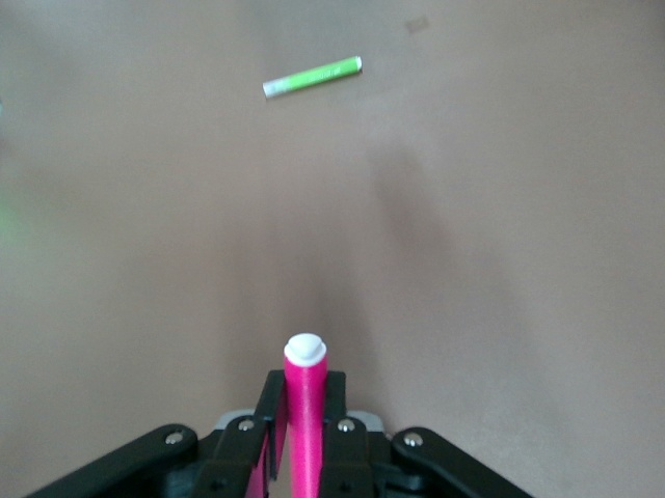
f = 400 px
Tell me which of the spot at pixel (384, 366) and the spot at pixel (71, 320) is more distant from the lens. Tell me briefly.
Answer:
That's the spot at pixel (71, 320).
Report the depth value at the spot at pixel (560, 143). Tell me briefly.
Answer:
I'd say 447 millimetres.
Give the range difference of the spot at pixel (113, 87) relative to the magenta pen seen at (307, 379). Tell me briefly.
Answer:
456 millimetres.
